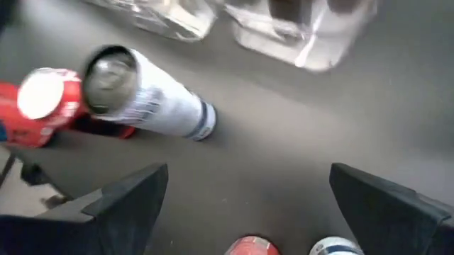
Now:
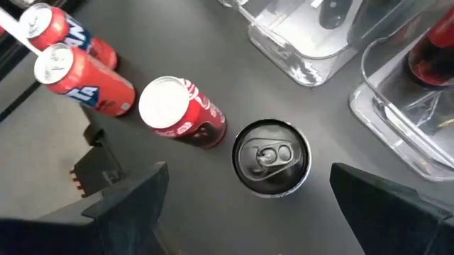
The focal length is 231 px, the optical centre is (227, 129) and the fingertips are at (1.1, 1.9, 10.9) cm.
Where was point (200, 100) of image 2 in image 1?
[78, 79]
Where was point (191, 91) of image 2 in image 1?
[64, 74]
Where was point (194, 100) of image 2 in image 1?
[69, 80]
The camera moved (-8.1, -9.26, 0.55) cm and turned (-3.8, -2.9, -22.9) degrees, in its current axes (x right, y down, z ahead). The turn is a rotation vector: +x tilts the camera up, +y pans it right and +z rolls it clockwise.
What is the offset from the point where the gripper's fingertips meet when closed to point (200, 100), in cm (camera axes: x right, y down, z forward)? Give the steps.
Same point in image 1: (78, 79)
Lens distortion: small
With the camera's turn undone = (78, 79) rotated by (3.8, 2.9, 22.9) degrees = (124, 13)
Shift in y = 13 - 100 = -87 px
Pixels from centre = 13 - 129 = -116 px
Depth = (focal length · move down - pixels from centre · move ahead) / shift = (231 · (-9.26) - (-116) · 0.55) / (-87) = (-2139.06 - (-63.8)) / (-87) = -2075.26 / (-87) = 23.9 cm
Right of the camera = (x - centre x) · depth / focal length = (200 - 227) · 23.9 / 231 = -2.8 cm
Down from the camera = (y - centre y) · depth / focal length = (100 - 129) · 23.9 / 231 = -3.0 cm
Offset = (right, down, depth) - fingertips = (-2.8, -3.0, 23.9) - (1.1, 1.9, 10.9) = (-3.9, -4.9, 13.0) cm
If I closed now, would that point be between the fingertips? no
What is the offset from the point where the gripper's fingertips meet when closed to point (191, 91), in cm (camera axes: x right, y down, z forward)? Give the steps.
Same point in image 1: (64, 74)
Lens distortion: small
With the camera's turn undone = (64, 74) rotated by (3.8, 2.9, 22.9) degrees = (113, 3)
Shift in y = 3 - 91 = -88 px
Pixels from centre = 3 - 129 = -126 px
Depth = (focal length · move down - pixels from centre · move ahead) / shift = (231 · (-9.26) - (-126) · 0.55) / (-88) = (-2139.06 - (-69.3)) / (-88) = -2069.76 / (-88) = 23.5 cm
Right of the camera = (x - centre x) · depth / focal length = (191 - 227) · 23.5 / 231 = -3.7 cm
Down from the camera = (y - centre y) · depth / focal length = (91 - 129) · 23.5 / 231 = -3.9 cm
Offset = (right, down, depth) - fingertips = (-3.7, -3.9, 23.5) - (1.1, 1.9, 10.9) = (-4.8, -5.8, 12.6) cm
If I closed now, would that point be between the fingertips? no
